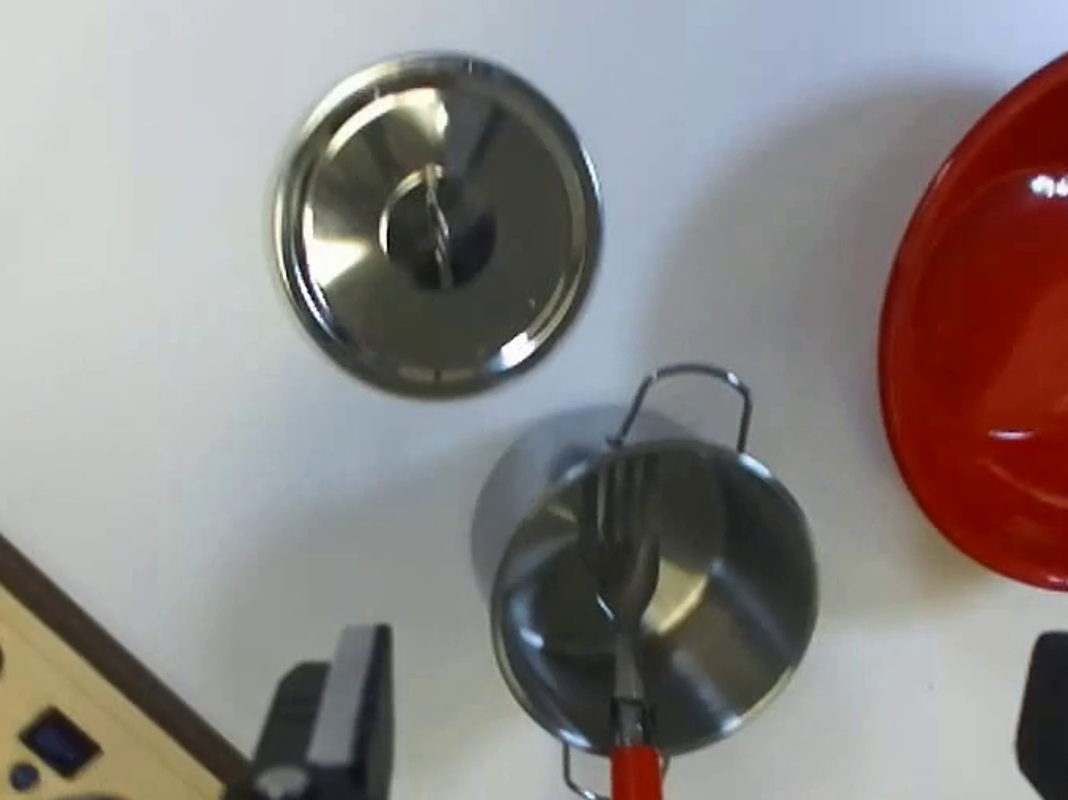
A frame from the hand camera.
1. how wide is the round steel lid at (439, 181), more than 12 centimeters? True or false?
false
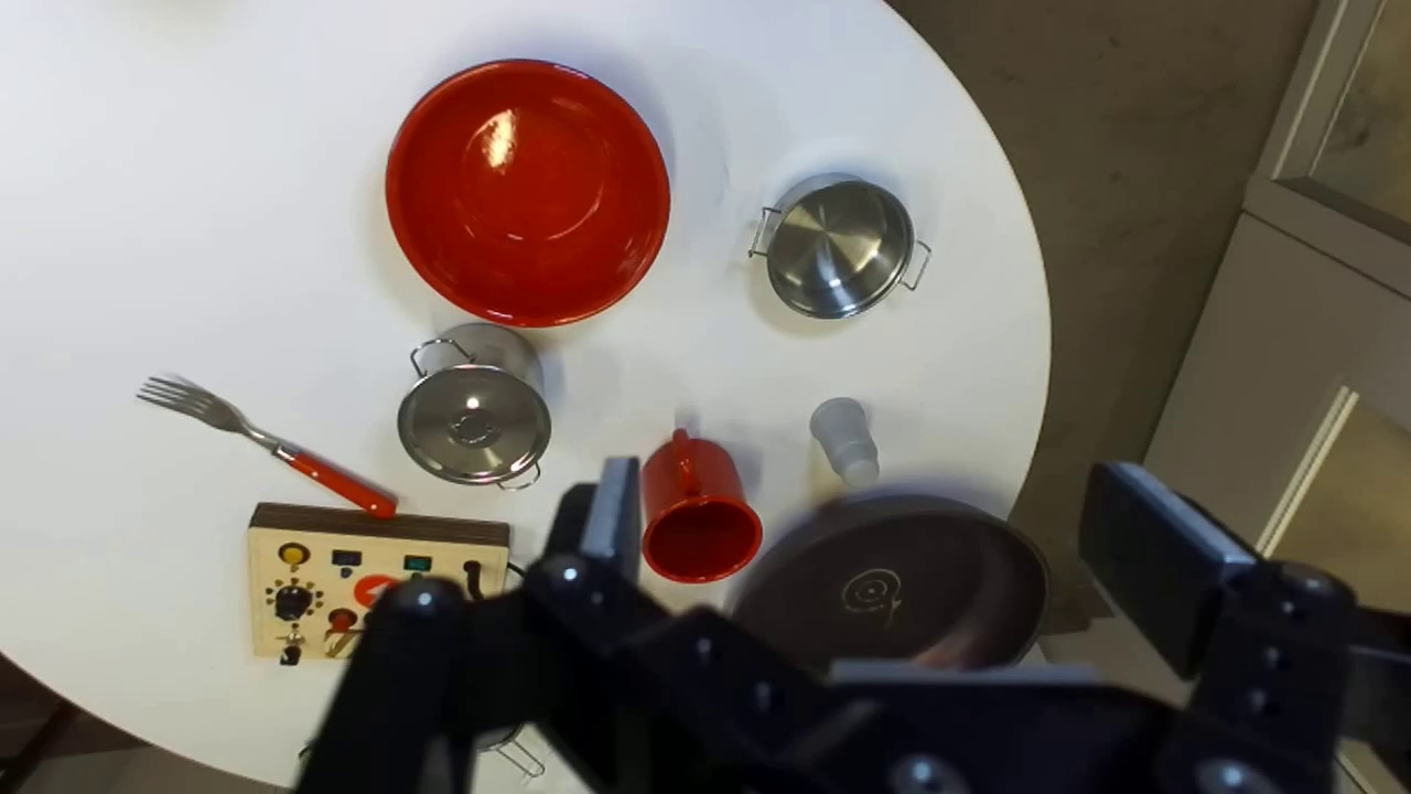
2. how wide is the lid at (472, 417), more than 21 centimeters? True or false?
false
